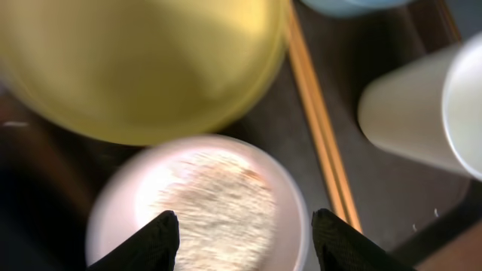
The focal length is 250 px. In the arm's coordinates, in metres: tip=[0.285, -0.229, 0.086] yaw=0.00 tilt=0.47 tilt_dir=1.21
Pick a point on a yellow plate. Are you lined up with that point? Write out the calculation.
Yellow plate: at (141, 71)
Going straight down, the gripper lands at: (220, 178)
Error right in the image ≈ -0.056 m
Error up in the image ≈ 0.078 m
Image right, in the arm's axes = (cos(yaw), sin(yaw)) = (cos(0.00), sin(0.00)) = (1.000, 0.000)
Image up, in the arm's axes = (-sin(yaw), cos(yaw)) = (0.000, 1.000)
Move = error right * image right + error up * image up = -0.056 * (1.000, 0.000) + 0.078 * (0.000, 1.000) = (-0.056, 0.078) m
New position = tip + move = (0.285, -0.229) + (-0.056, 0.078) = (0.229, -0.151) m
Length of the move = sqrt((-0.056)^2 + 0.078^2) = 0.096 m
Lined up (within 0.02 m)? 0.096 >= 0.02, so no
